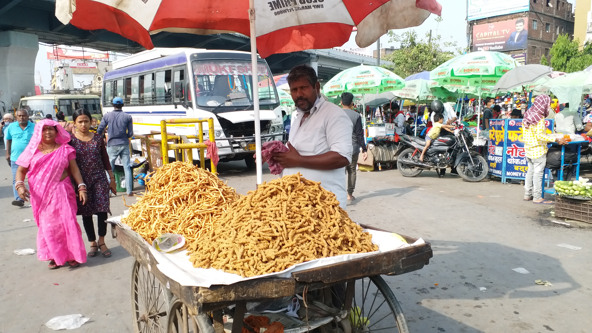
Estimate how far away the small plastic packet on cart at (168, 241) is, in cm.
241.8
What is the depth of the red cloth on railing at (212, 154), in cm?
469.5
